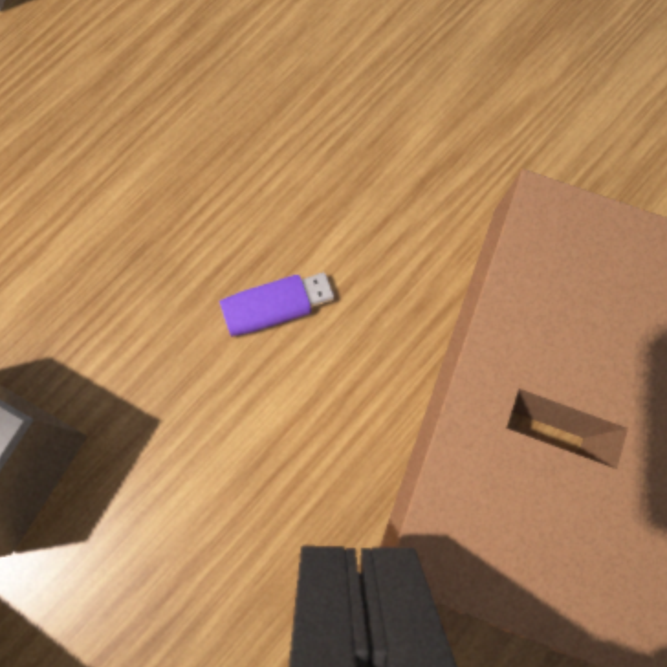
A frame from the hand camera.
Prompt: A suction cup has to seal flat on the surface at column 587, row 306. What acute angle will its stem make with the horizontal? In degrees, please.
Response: 90

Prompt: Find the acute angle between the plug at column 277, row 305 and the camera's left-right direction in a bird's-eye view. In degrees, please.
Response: 19

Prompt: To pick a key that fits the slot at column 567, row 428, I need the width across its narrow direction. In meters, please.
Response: 0.010

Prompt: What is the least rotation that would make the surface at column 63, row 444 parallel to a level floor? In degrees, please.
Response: 90

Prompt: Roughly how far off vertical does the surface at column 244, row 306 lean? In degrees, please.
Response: 88

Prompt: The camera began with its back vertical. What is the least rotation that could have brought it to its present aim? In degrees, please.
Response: 74

